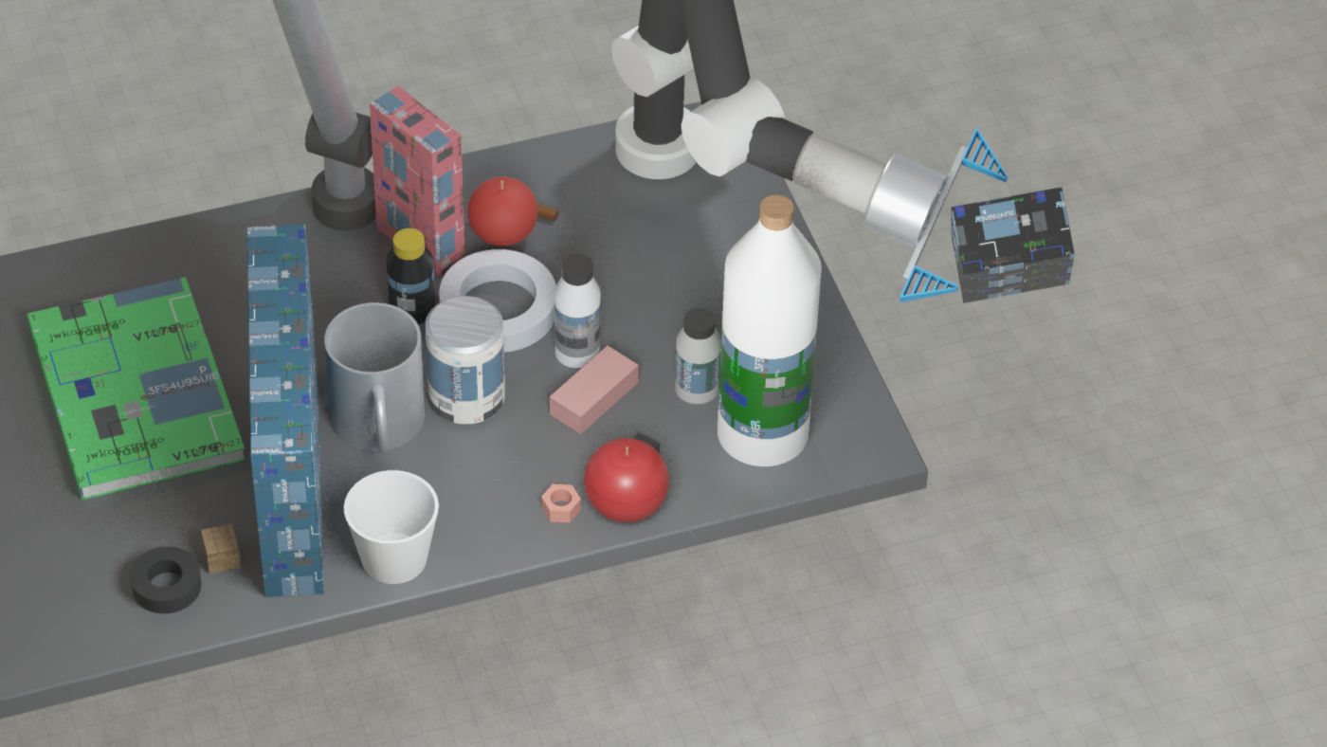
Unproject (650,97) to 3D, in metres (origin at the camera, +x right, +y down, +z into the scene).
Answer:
(-0.013, -0.278, 3.618)

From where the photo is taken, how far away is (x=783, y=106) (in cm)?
472.9

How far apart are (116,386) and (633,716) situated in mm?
872

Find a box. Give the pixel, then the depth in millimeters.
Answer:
(284, 410), 3196 millimeters

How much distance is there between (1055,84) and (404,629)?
4.035 ft

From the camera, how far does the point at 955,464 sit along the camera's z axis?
4.33 meters

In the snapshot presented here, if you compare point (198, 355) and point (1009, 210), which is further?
point (198, 355)

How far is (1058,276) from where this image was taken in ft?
10.93

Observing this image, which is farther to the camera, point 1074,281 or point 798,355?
point 1074,281

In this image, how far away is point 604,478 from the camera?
333.7 centimetres

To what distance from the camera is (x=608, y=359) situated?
11.427 ft

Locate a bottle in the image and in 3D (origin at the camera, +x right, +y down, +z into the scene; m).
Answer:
(698, 357), at (0.033, -0.015, 3.433)

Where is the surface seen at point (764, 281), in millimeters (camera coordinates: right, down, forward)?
(91, -84, 3253)

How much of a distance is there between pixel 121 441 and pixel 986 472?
1.28 metres

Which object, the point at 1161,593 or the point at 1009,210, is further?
the point at 1161,593

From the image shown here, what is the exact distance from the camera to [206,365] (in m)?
3.48

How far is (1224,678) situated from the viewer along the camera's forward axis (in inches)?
162.42

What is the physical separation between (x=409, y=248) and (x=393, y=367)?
4.55 inches

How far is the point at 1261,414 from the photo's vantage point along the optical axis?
4391mm
